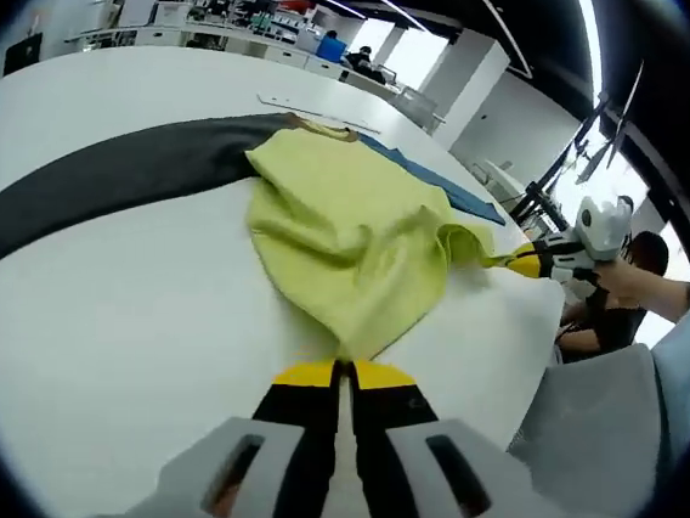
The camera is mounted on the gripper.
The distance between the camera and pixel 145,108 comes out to 8.4 inches.
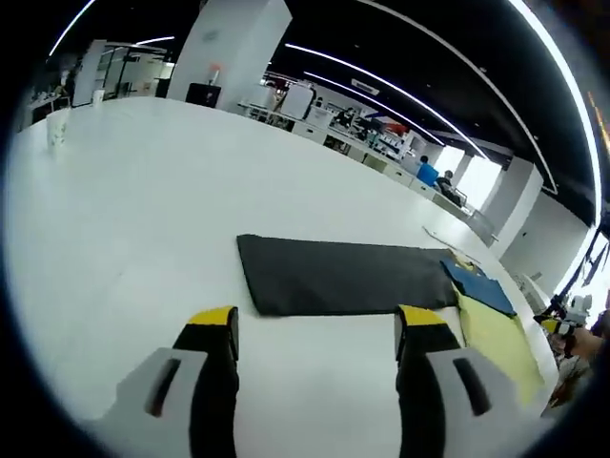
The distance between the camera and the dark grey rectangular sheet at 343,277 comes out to 8.2 inches.
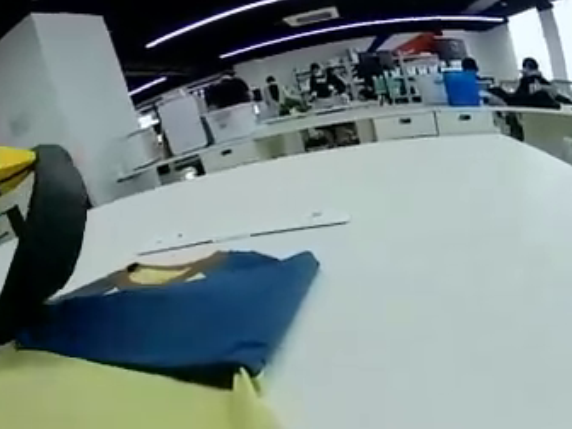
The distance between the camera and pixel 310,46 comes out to 236.1 inches.
